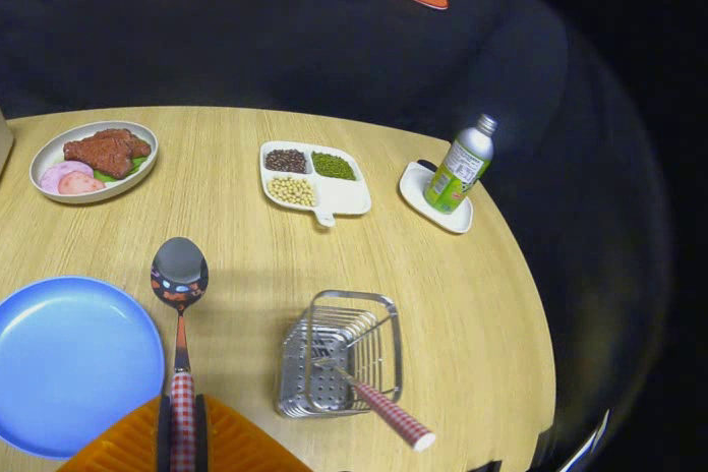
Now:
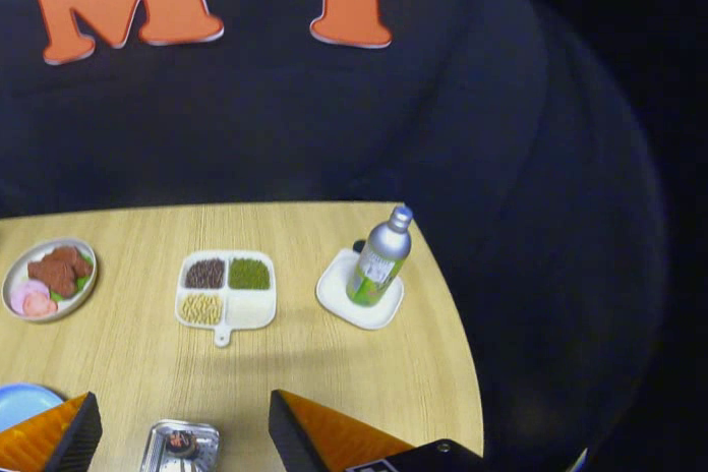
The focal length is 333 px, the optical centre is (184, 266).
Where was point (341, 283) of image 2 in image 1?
[417, 190]
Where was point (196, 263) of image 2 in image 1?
[274, 151]
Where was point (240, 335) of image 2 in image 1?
[339, 221]
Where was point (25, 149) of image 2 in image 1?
[65, 45]
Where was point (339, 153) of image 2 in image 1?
[393, 86]
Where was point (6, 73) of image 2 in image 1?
out of view
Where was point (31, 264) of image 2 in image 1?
[68, 145]
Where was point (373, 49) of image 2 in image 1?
[433, 8]
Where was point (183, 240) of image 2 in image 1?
[251, 133]
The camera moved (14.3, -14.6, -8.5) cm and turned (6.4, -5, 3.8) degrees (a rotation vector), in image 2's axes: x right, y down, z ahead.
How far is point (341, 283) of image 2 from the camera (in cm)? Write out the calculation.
Match in image 1: (417, 190)
Lens distortion: too large to triangulate
Depth ≈ 47.2 cm
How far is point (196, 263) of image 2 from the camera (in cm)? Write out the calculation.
Match in image 1: (274, 151)
Lens distortion: too large to triangulate
Depth ≈ 54.3 cm
